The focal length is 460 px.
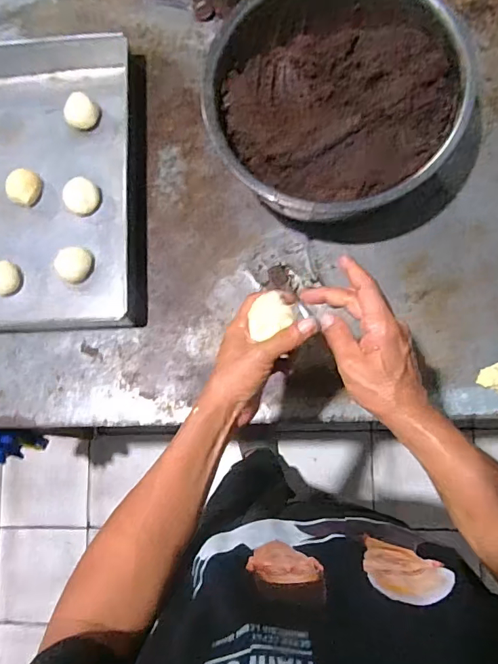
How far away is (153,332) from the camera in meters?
0.72

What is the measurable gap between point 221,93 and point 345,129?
0.627ft

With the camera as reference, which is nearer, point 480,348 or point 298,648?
point 298,648

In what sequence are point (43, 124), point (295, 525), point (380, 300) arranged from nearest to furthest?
point (295, 525)
point (380, 300)
point (43, 124)

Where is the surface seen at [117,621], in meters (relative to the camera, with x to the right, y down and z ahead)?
(-0.104, 0.229, 0.321)

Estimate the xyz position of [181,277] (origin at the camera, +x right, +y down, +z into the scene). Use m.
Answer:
(-0.107, -0.075, 0.745)

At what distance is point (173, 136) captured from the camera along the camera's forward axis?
812 mm

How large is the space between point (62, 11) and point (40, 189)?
12.96 inches

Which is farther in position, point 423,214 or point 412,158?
point 423,214

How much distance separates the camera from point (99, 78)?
0.85m

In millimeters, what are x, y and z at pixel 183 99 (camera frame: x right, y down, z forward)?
(-106, -360, 821)

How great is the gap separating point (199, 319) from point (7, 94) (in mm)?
526

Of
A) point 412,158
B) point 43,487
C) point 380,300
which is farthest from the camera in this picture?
point 43,487

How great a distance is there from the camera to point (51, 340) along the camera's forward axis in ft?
2.40

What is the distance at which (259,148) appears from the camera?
0.69m

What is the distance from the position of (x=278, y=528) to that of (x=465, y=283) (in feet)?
1.58

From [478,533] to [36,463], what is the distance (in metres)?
1.35

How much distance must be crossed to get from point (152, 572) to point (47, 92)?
32.06 inches

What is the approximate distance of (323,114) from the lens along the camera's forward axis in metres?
0.68

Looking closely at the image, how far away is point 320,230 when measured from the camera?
75.1 centimetres

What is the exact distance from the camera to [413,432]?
1.315 feet

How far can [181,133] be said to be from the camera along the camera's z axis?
0.81m

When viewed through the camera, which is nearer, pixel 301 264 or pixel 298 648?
pixel 298 648
